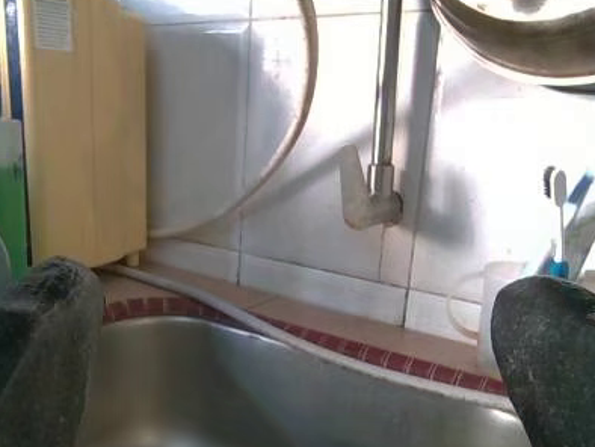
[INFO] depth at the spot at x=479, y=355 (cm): 48.9
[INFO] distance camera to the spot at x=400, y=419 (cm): 48.3
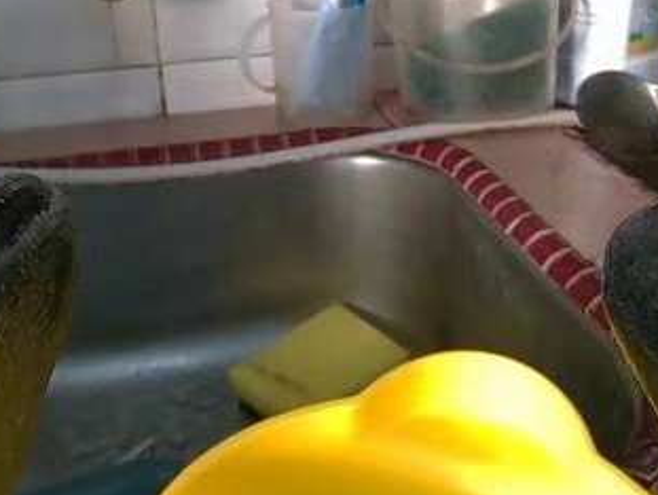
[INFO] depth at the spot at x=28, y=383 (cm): 8.5
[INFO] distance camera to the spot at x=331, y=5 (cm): 53.5
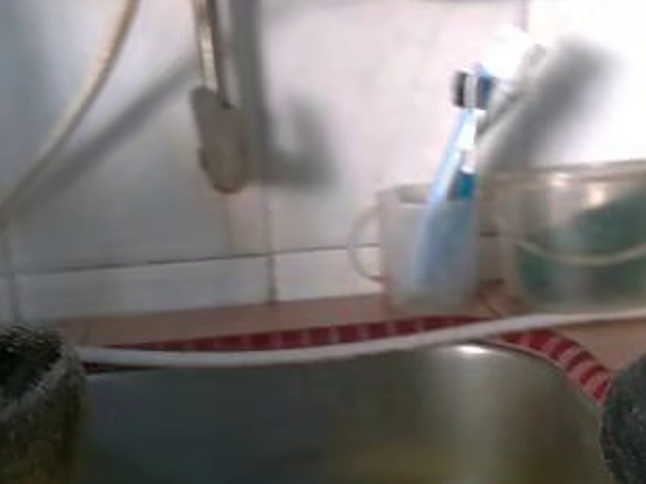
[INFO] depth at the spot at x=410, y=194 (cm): 59.8
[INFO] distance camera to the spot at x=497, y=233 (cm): 56.8
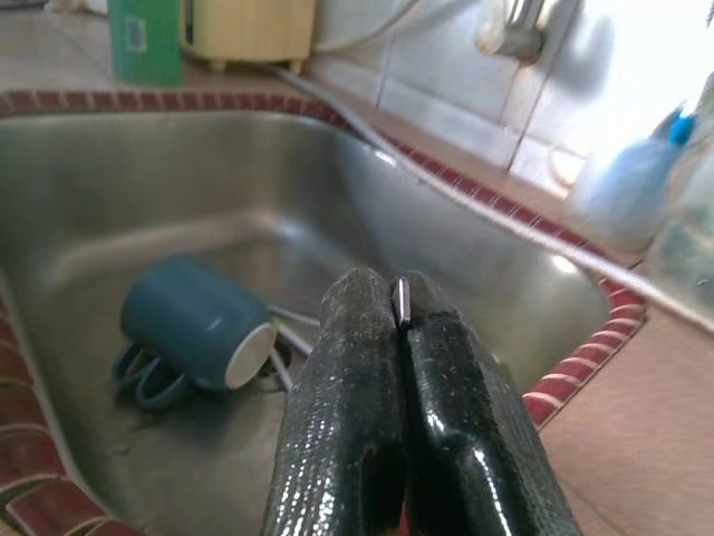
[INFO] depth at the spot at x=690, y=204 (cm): 25.5
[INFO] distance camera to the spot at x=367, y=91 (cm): 55.5
